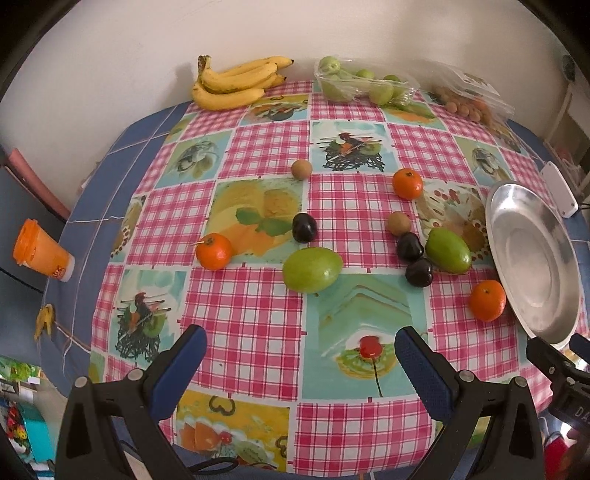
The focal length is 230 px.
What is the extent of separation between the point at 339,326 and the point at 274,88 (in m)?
0.495

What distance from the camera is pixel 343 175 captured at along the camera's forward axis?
0.265 m

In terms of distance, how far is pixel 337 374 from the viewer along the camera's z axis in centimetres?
17.7

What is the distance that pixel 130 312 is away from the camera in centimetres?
21.8

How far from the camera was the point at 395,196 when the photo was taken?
9.69 inches

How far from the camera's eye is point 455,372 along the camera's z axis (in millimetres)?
63

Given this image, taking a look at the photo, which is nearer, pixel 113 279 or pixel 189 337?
pixel 189 337

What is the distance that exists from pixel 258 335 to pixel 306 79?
529mm

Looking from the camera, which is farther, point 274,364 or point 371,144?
point 371,144

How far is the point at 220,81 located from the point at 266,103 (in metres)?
0.113

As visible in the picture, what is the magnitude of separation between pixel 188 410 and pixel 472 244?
361mm

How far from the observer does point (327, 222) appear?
0.790 feet

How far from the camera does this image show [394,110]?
322 mm

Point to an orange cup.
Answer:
(42,252)

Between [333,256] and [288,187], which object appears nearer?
[333,256]

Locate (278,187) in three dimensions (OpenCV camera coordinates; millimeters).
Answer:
(-26, -88, 267)

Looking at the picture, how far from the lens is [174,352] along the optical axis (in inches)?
3.03

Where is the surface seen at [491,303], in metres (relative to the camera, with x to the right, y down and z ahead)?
(0.179, 0.040, 0.152)
